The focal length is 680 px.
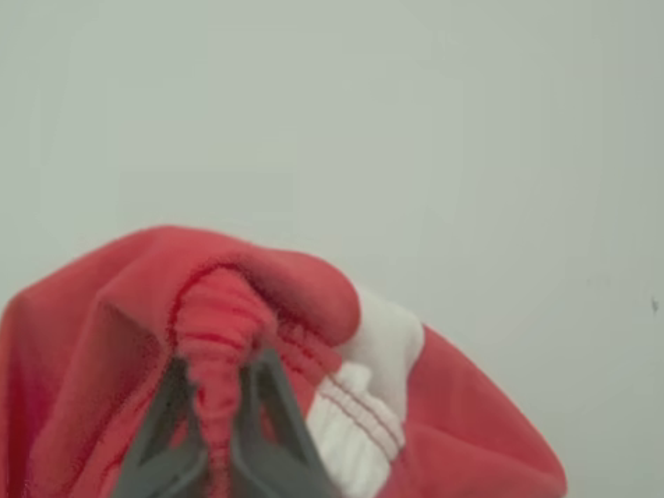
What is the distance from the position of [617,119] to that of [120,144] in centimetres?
29.6

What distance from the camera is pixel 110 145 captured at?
0.426m

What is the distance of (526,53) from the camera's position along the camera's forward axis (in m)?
0.434

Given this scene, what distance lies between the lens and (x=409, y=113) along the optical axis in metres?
0.434

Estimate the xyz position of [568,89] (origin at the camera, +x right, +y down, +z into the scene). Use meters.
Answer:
(0.134, -0.090, 0.437)

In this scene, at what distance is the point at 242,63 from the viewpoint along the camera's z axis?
1.398 feet

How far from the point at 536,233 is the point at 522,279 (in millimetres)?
29

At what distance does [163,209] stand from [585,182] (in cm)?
25.5

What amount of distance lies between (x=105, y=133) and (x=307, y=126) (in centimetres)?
12.7

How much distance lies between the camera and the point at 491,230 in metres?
0.442

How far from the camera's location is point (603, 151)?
441 millimetres

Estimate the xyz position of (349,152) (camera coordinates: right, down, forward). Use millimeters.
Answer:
(9, -58, 434)

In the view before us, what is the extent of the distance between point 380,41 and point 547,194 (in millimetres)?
135

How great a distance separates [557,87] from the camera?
436 millimetres

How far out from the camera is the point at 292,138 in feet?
1.415

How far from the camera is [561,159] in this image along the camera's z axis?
17.34 inches

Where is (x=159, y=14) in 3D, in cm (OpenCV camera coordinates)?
(-10.5, -14.2, 42.1)

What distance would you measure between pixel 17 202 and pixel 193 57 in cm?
14.6
